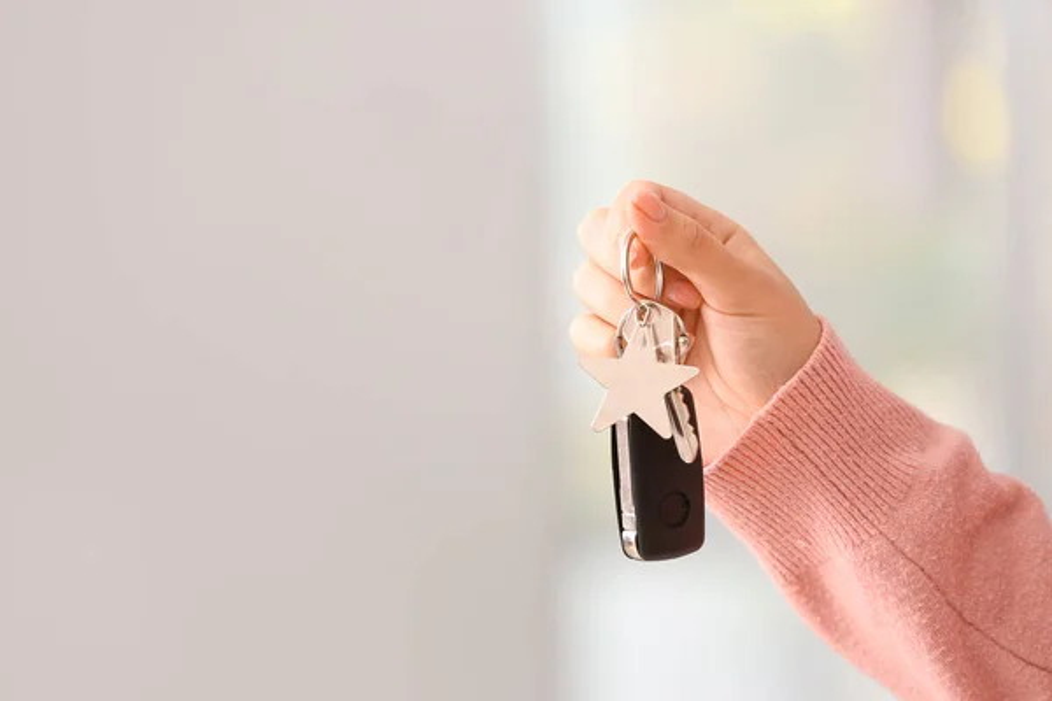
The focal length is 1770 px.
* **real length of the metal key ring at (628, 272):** 1in.
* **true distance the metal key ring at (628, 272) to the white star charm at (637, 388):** 2in.
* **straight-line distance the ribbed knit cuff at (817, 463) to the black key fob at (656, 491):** 5in.
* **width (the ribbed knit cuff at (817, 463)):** 3in.
